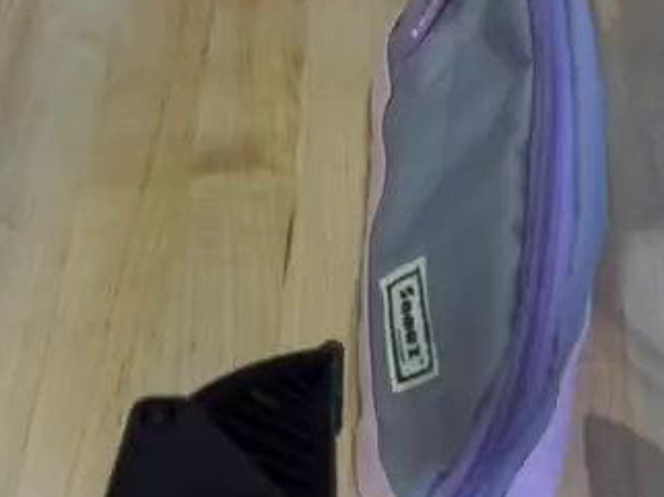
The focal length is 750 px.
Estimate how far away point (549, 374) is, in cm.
21.0
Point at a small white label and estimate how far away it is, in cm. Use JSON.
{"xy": [407, 324], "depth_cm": 24.8}
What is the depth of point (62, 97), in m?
0.347
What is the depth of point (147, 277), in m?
0.311
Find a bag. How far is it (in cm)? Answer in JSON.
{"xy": [489, 149], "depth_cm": 23.0}
